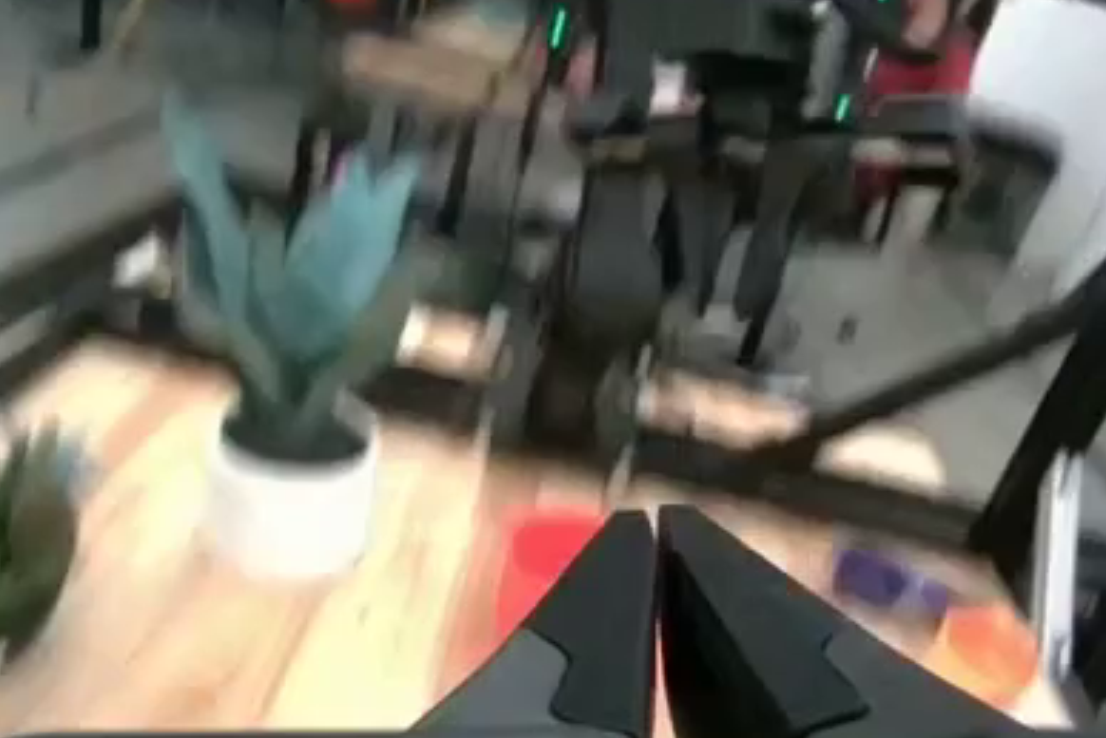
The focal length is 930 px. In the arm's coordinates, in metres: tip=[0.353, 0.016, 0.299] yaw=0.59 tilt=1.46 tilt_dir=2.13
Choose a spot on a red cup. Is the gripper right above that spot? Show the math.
Red cup: pixel (548, 539)
Where the gripper would land: below the image
Offset right in the image ≈ 0.044 m
Offset up in the image ≈ 0.351 m
Image right, in the arm's axes = (cos(yaw), sin(yaw)) = (cos(0.59), sin(0.59)) = (0.831, 0.556)
Image up, in the arm's axes = (-sin(yaw), cos(yaw)) = (-0.556, 0.831)
Move = offset right * image right + offset up * image up = 0.044 * (0.831, 0.556) + 0.351 * (-0.556, 0.831) = (-0.159, 0.316) m
New position = tip + move = (0.353, 0.016) + (-0.159, 0.316) = (0.194, 0.332) m
Distance to move = sqrt((-0.159)^2 + 0.316^2) = 0.354 m
Lined up (within 0.02 m)? 0.354 >= 0.02, so no
